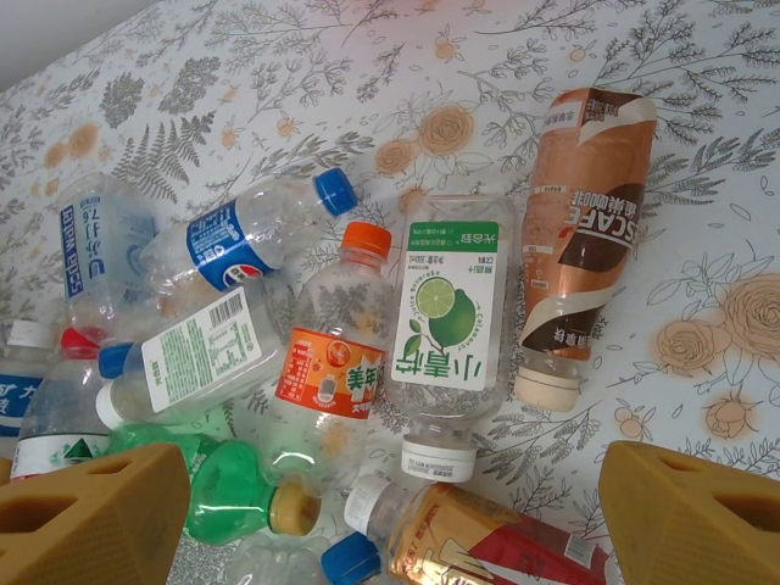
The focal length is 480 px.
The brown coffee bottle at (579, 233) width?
Around 5.2 centimeters.
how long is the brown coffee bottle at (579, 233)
Around 16.1 centimeters.
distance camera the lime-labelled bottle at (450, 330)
Around 26.0 centimeters.
